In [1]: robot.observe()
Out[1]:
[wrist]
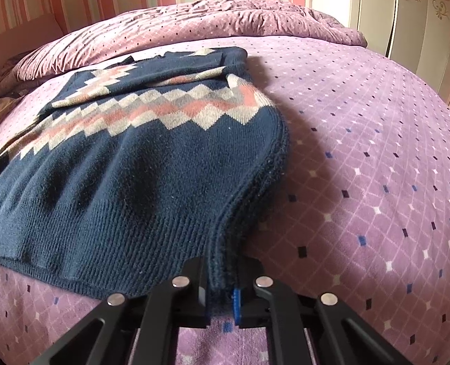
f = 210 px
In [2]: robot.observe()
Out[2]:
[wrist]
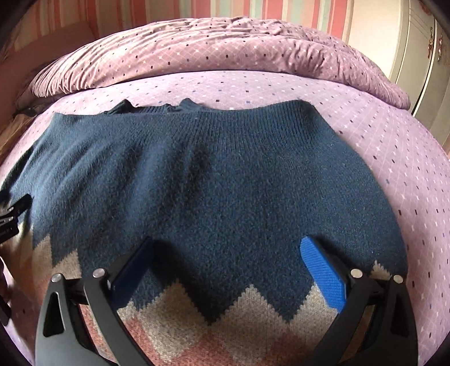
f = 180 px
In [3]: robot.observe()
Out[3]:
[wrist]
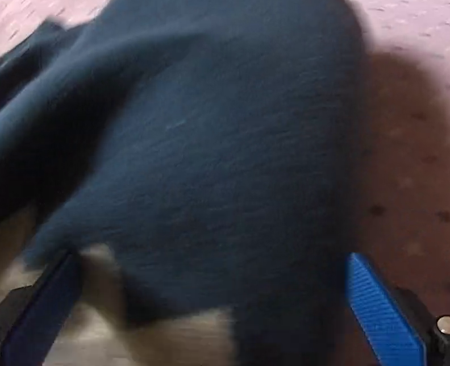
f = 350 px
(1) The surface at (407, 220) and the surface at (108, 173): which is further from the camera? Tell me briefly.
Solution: The surface at (407, 220) lies farther out.
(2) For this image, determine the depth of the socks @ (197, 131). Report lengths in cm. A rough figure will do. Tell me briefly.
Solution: 12cm or so.
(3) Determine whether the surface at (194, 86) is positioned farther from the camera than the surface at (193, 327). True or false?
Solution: true
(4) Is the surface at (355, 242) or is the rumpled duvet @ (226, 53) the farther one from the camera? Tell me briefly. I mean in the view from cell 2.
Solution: The rumpled duvet @ (226, 53) is the more distant one.
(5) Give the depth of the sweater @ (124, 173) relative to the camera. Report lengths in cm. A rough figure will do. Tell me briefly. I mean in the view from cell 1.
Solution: The camera is 18cm from the sweater @ (124, 173).
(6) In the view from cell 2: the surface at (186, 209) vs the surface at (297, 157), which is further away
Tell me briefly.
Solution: It's the surface at (297, 157).
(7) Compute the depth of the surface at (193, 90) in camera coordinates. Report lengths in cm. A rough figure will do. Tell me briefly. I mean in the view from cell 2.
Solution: About 31cm.
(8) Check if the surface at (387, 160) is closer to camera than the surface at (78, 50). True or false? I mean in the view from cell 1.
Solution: true
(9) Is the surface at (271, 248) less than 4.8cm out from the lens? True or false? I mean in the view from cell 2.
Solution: false
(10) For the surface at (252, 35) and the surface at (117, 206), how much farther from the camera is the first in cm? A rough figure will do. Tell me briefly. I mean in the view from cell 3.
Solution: The surface at (252, 35) is farther by 4cm.
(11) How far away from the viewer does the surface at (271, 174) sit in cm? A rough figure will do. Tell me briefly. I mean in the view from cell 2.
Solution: Roughly 14cm.
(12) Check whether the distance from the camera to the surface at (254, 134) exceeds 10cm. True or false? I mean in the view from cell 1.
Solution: true
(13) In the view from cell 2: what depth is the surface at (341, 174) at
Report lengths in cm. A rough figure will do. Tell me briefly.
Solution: About 13cm.
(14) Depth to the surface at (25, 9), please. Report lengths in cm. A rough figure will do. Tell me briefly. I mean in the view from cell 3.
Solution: Close to 42cm.
